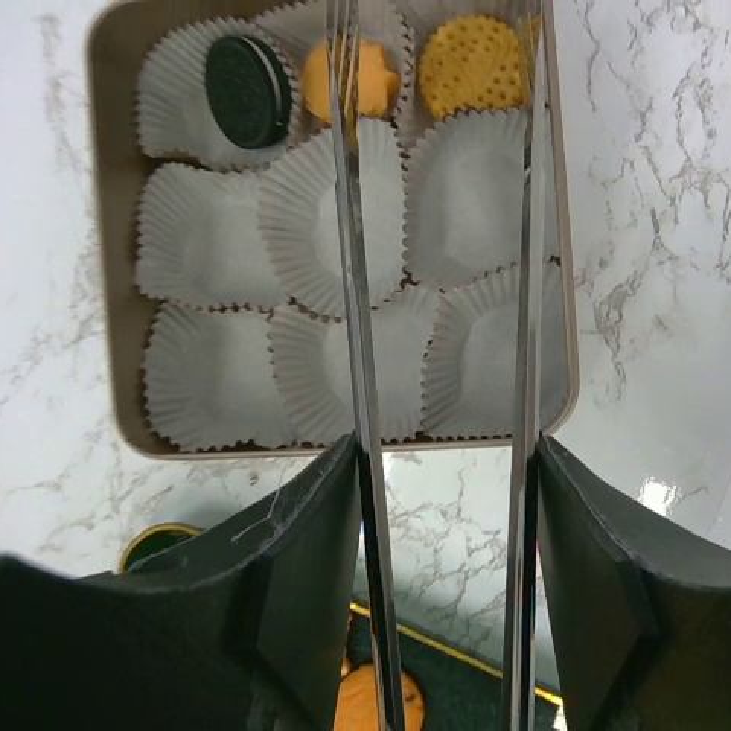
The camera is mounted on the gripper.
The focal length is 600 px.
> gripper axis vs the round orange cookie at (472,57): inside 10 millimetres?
No.
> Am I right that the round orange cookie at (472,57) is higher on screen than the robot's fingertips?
Yes.
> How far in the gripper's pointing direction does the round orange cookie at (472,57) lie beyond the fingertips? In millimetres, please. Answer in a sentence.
To be level with the round orange cookie at (472,57), the gripper must still advance 172 millimetres.
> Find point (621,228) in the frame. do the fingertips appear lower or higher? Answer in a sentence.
The fingertips are lower in the frame.
